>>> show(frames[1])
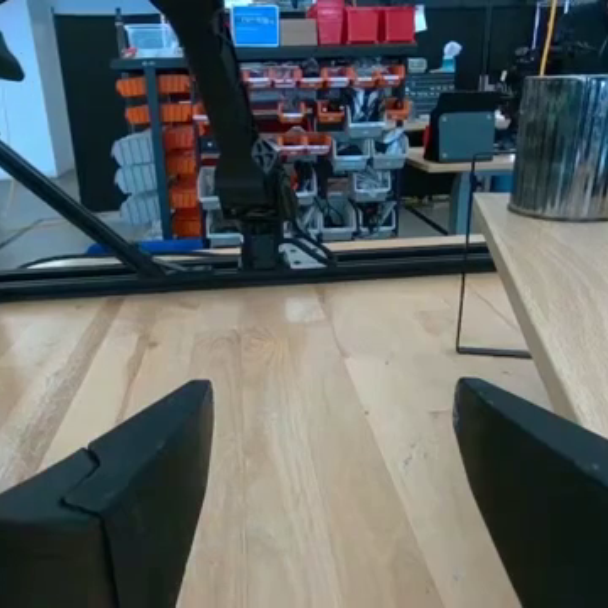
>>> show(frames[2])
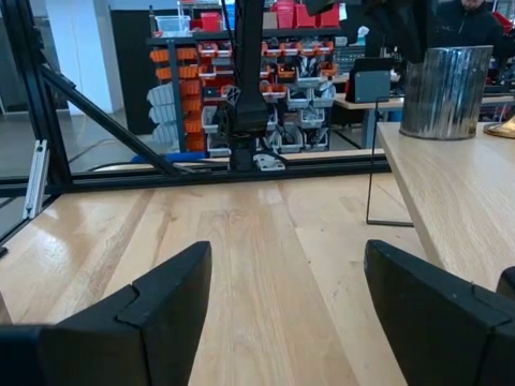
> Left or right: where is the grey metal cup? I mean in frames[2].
right
